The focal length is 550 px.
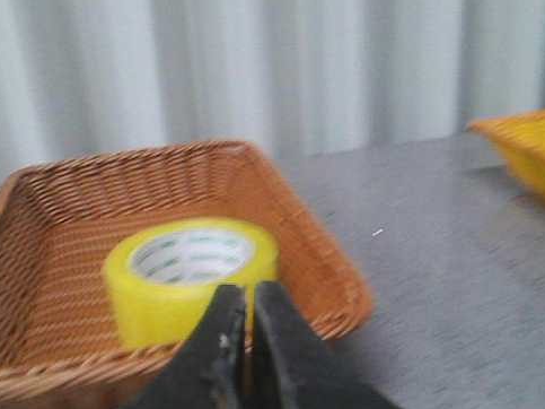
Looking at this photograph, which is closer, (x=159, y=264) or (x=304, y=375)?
(x=304, y=375)

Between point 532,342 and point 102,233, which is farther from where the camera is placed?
point 102,233

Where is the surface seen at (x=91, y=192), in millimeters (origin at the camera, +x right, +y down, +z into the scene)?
(-176, -12, 535)

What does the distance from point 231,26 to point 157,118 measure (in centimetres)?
14.6

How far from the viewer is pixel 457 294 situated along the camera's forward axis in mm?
419

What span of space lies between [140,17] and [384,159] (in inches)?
13.30

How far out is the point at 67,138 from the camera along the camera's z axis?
678 mm

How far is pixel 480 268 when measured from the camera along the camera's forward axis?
0.451 metres

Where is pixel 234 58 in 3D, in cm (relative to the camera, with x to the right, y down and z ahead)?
(-4.9, -18.5, 69.9)

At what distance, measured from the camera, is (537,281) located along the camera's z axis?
1.413ft

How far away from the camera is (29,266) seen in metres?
0.429

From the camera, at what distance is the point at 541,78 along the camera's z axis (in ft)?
2.627

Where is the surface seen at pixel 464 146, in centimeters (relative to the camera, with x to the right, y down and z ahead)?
(24.4, -7.4, 72.4)

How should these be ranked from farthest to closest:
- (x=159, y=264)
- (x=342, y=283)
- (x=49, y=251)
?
(x=49, y=251) > (x=159, y=264) > (x=342, y=283)

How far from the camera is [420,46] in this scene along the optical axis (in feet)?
2.504

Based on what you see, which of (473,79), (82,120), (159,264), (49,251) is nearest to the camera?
(159,264)

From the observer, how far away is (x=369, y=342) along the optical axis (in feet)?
1.218

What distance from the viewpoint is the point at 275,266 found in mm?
350

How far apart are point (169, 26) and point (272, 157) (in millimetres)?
215

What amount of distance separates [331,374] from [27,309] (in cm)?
36.8

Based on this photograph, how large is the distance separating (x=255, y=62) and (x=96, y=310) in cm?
39.9

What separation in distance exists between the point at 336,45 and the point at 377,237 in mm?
318

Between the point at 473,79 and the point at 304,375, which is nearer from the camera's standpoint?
the point at 304,375
